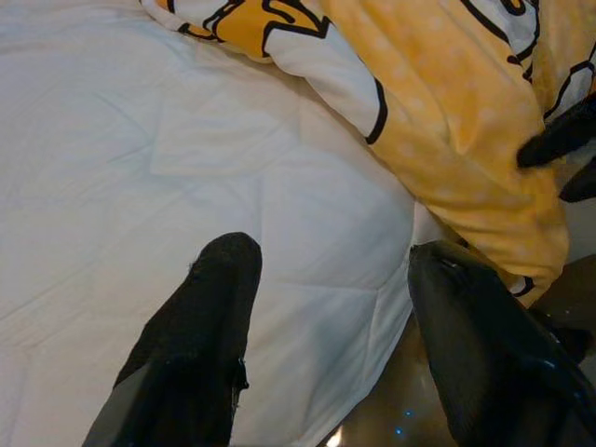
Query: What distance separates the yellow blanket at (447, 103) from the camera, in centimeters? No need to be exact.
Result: about 29 cm
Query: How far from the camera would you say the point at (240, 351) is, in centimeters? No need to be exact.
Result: about 8 cm
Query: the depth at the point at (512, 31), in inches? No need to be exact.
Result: about 12 in
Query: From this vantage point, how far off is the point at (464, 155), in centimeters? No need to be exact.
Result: about 29 cm
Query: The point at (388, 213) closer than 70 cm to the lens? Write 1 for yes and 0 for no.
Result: 1
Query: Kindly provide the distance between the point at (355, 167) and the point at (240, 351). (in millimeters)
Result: about 219 mm
